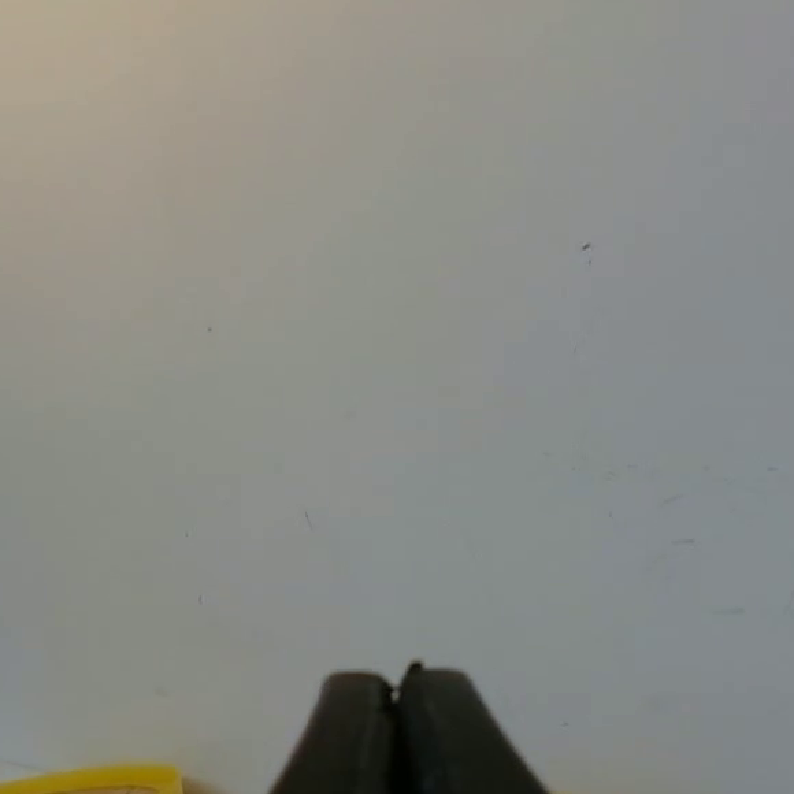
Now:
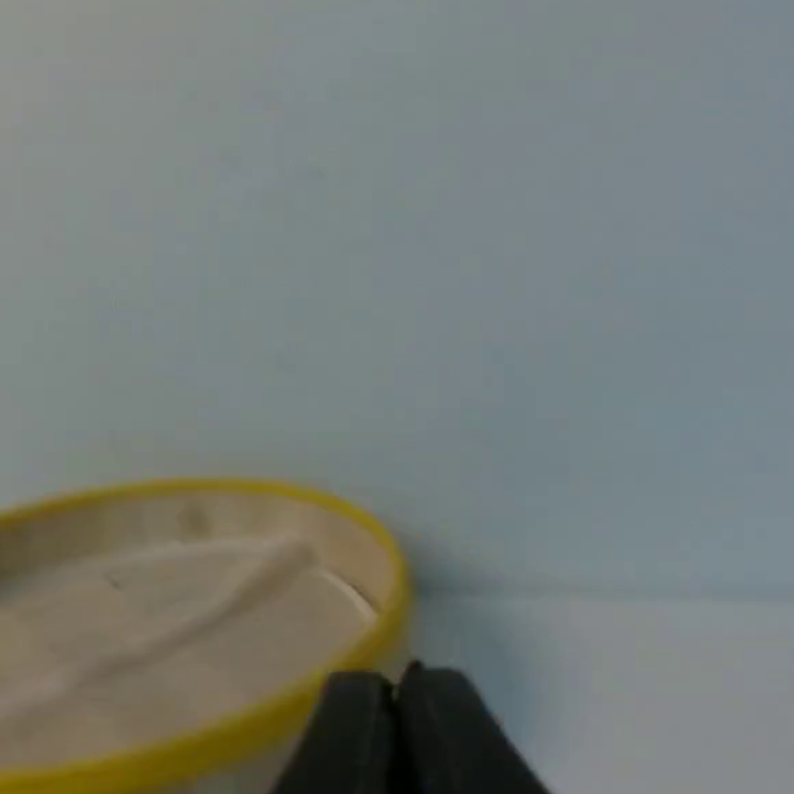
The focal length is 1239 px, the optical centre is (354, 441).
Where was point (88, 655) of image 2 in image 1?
out of view
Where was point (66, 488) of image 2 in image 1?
hidden
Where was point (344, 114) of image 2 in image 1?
[741, 544]
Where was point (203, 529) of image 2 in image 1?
out of view
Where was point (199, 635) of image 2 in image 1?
out of view
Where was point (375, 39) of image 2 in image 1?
[773, 490]
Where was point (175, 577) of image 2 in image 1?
out of view
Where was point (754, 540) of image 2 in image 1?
out of view
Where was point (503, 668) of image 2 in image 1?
out of view
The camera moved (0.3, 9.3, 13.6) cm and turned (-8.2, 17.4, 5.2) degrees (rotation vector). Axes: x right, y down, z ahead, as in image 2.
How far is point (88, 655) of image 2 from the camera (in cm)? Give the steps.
In image 1: out of view, so can't triangulate
Depth: about 53.1 cm
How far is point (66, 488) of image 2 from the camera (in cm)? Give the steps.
In image 1: hidden, so can't triangulate
Depth: about 67.2 cm
